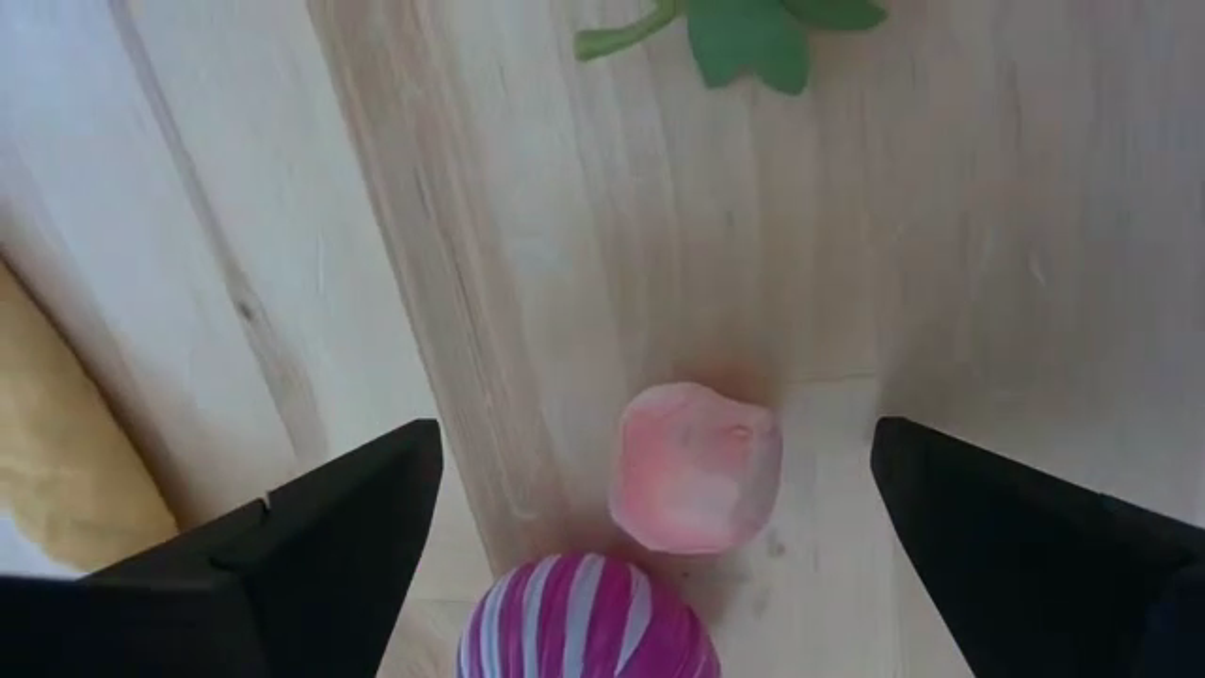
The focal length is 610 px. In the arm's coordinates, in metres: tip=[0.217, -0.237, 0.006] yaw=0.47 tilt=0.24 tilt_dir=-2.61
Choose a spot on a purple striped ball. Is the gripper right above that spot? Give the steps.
Purple striped ball: at (575, 618)
Spot straight below the gripper: (663, 451)
Gap right in the picture ≈ -0.014 m
Gap up in the picture ≈ -0.030 m
Picture right, in the arm's axes = (cos(yaw), sin(yaw)) = (cos(0.47), sin(0.47)) = (0.892, 0.453)
Picture up, in the arm's axes = (-sin(yaw), cos(yaw)) = (-0.453, 0.892)
Move = gap right * picture right + gap up * picture up = -0.014 * (0.892, 0.453) + (-0.030) * (-0.453, 0.892) = (0.001, -0.033) m
Target = tip + move = (0.217, -0.237) + (0.001, -0.033) = (0.218, -0.270) m
Distance to move = sqrt(0.001^2 + (-0.033)^2) = 0.033 m
Lined up (within 0.02 m)? 0.033 >= 0.02, so no
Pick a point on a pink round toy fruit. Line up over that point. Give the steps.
Pink round toy fruit: at (701, 441)
Spot straight below the gripper: (663, 451)
Gap right in the picture ≈ 0.007 m
Gap up in the picture ≈ 0.007 m
Picture right, in the arm's axes = (cos(yaw), sin(yaw)) = (cos(0.47), sin(0.47)) = (0.892, 0.453)
Picture up, in the arm's axes = (-sin(yaw), cos(yaw)) = (-0.453, 0.892)
Move = gap right * picture right + gap up * picture up = 0.007 * (0.892, 0.453) + 0.007 * (-0.453, 0.892) = (0.003, 0.009) m
Target = tip + move = (0.217, -0.237) + (0.003, 0.009) = (0.220, -0.228) m
Distance to move = sqrt(0.003^2 + 0.009^2) = 0.009 m
Lined up already (within 0.02 m)? 0.009 < 0.02, so yes
